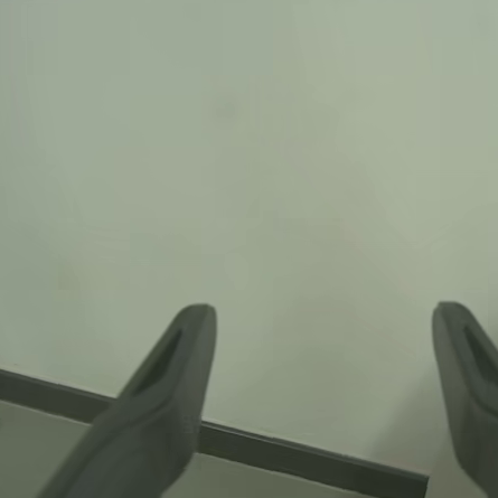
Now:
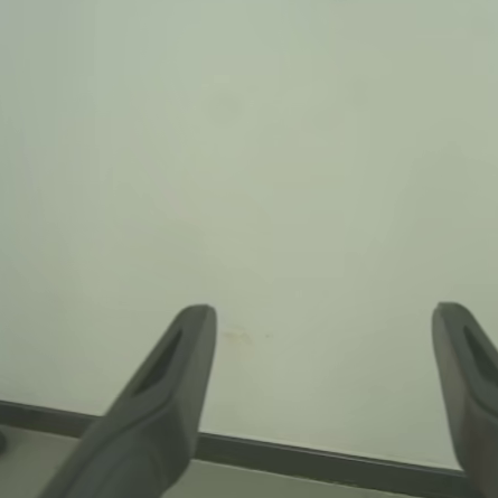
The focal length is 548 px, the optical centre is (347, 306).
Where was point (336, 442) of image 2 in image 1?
hidden
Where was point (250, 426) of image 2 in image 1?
[84, 376]
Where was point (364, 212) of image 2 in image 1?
[210, 153]
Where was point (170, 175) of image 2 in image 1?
out of view
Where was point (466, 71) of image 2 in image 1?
[323, 9]
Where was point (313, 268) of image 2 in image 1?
[155, 208]
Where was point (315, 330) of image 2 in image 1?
[155, 279]
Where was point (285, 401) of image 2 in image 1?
[122, 353]
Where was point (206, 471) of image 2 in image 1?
[33, 420]
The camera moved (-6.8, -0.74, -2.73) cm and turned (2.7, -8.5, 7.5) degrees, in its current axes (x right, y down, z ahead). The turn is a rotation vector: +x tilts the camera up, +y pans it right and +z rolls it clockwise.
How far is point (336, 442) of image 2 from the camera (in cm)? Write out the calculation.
Match in image 1: hidden, so can't triangulate
Depth ≈ 63.5 cm
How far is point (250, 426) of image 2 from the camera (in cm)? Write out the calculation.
Match in image 1: (84, 376)
Lens distortion: small
Without the rotation = (84, 376) rotated by (-2.7, 8.5, -7.5) degrees = (188, 425)
Parallax in x = 188 − 250 = -62 px
Pixels from centre = 188 − 347 = -159 px
Depth = (focal length × move right − pixels from centre × move ahead) / parallax = (548 × (-6.8) − (-159) × (-2.73)) / (-62) = (-3726.4 − 434.07) / (-62) = -4160.47 / (-62) = 67.1 cm
